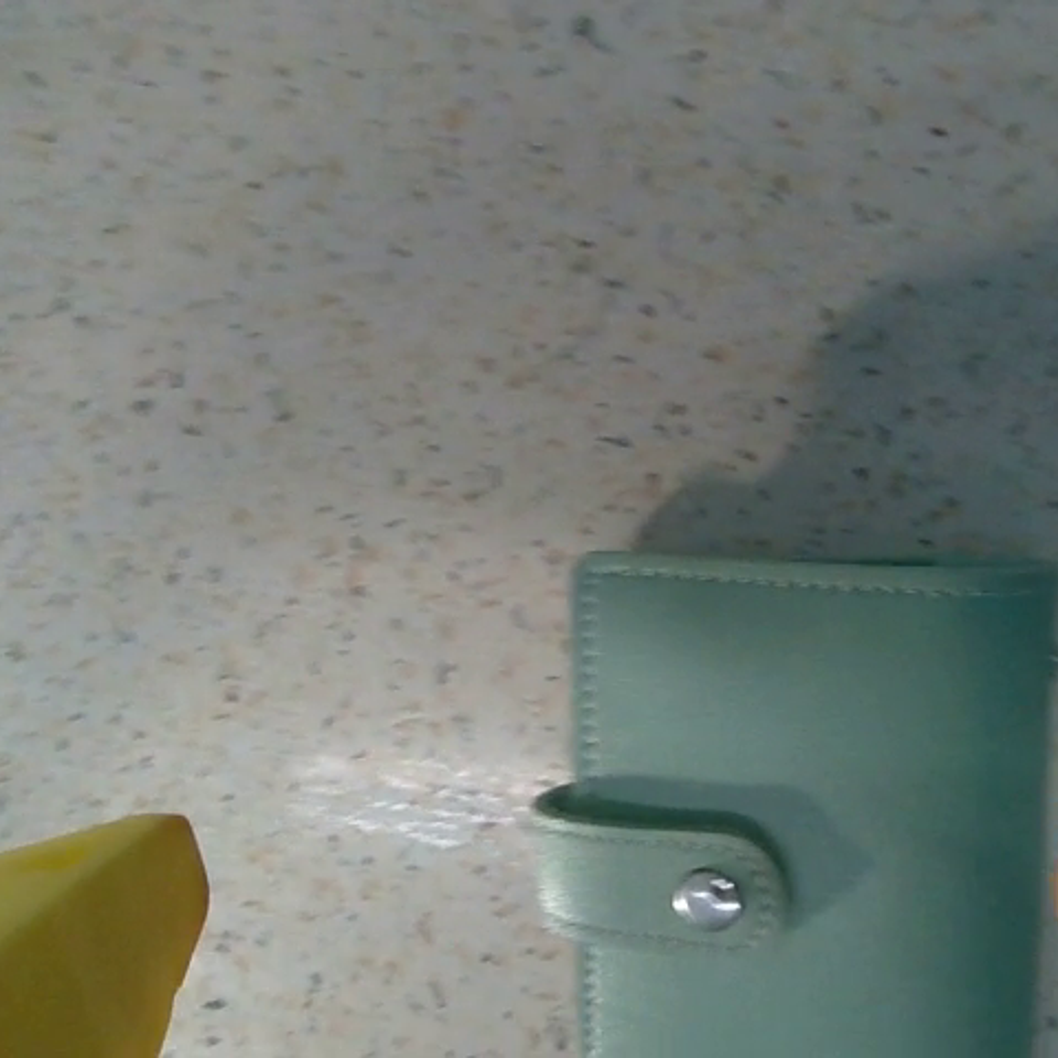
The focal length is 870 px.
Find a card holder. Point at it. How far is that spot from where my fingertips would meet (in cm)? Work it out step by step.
Where the fingertips would meet: pixel (628, 858), depth ≈ 9.3 cm
Card holder: pixel (823, 772), depth ≈ 12.9 cm
Forward = object depth - fingertip depth = 12.9 - 9.3 = 3.6 cm
Right of the fingertips ≈ 3.0 cm
Down from the fingertips ≈ 0.0 cm
Straight-line distance = sqrt(forward^2 + right^2 + down^2) = sqrt(3.6^2 + 3.0^2 + 0.0^2) = 4.7 cm
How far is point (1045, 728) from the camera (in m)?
0.130
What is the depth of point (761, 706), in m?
0.131
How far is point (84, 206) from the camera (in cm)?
16.7
